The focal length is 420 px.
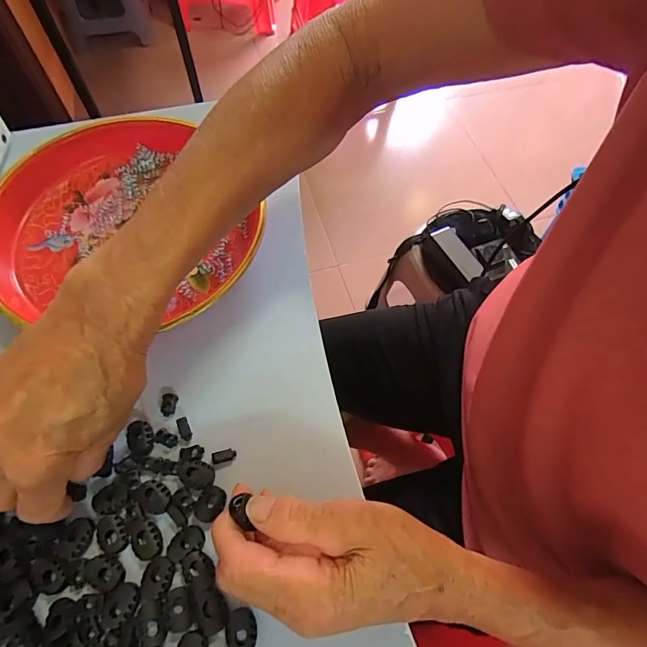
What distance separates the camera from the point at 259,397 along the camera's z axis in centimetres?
30.7

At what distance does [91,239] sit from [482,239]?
2.377ft

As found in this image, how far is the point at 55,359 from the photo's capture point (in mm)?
207

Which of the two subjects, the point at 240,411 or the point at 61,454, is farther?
the point at 240,411

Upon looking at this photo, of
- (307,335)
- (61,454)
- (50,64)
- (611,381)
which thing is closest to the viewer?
(61,454)

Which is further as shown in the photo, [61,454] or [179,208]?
[179,208]

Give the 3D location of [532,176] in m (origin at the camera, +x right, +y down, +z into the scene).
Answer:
(0.595, -0.417, 1.207)

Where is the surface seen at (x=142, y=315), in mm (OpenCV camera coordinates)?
(-94, -4, 220)

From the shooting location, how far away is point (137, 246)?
0.735 ft

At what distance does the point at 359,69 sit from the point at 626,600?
1.144 ft

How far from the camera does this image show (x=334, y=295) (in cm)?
125.4

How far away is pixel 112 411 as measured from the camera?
220 mm

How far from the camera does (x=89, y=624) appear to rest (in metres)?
0.234

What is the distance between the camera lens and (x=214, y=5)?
1.697m

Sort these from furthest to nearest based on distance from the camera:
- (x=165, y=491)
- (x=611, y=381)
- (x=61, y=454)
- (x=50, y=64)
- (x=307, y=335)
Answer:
1. (x=50, y=64)
2. (x=307, y=335)
3. (x=165, y=491)
4. (x=611, y=381)
5. (x=61, y=454)

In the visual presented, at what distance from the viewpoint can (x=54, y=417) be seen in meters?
0.201

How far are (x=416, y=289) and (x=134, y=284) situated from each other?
696mm

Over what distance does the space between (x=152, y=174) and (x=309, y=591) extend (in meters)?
0.350

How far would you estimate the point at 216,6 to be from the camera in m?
1.706

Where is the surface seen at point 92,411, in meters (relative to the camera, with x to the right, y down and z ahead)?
(-0.115, 0.044, 0.211)

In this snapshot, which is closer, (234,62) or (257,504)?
(257,504)

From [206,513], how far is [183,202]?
0.185 metres

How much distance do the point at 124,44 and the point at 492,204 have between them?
157.8cm
